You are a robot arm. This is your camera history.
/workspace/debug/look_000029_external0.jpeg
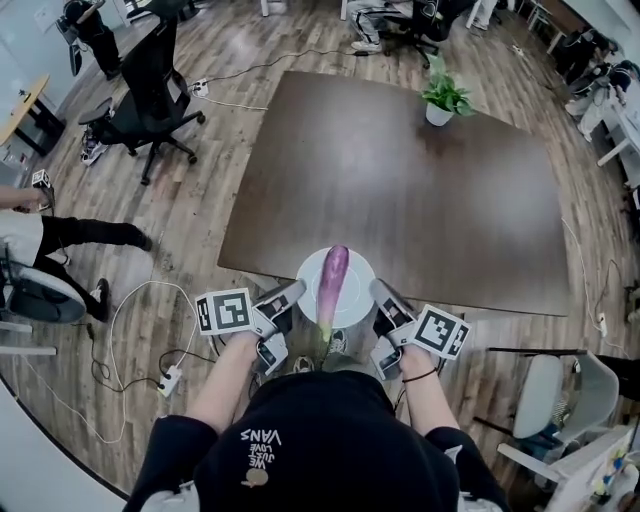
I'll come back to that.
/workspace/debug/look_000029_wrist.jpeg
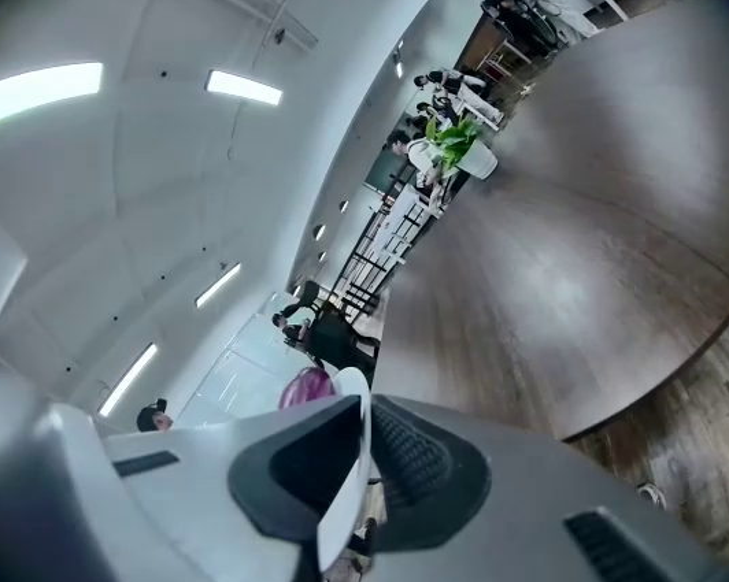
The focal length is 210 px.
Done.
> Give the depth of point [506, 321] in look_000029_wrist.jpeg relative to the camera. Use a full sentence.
The distance between the lens and point [506, 321] in look_000029_wrist.jpeg is 0.8 feet.
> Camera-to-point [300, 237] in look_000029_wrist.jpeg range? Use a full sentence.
The range from the camera to point [300, 237] in look_000029_wrist.jpeg is 14.9 feet.
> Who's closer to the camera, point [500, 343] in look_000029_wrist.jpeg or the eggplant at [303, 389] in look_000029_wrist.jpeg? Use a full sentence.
For point [500, 343] in look_000029_wrist.jpeg versus the eggplant at [303, 389] in look_000029_wrist.jpeg, closer to the camera is the eggplant at [303, 389] in look_000029_wrist.jpeg.
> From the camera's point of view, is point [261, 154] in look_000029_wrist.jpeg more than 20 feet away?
no
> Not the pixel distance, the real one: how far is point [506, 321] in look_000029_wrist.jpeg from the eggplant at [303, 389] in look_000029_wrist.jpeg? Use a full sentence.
Between point [506, 321] in look_000029_wrist.jpeg and the eggplant at [303, 389] in look_000029_wrist.jpeg, the distance is 0.9 feet.
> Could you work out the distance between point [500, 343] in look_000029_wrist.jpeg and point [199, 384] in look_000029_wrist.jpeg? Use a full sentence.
Point [199, 384] in look_000029_wrist.jpeg lies at a distance from point [500, 343] in look_000029_wrist.jpeg of about 15.7 feet.
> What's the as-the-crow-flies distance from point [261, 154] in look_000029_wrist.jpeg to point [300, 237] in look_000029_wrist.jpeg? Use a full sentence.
The distance from point [261, 154] in look_000029_wrist.jpeg to point [300, 237] in look_000029_wrist.jpeg is 6.3 feet.
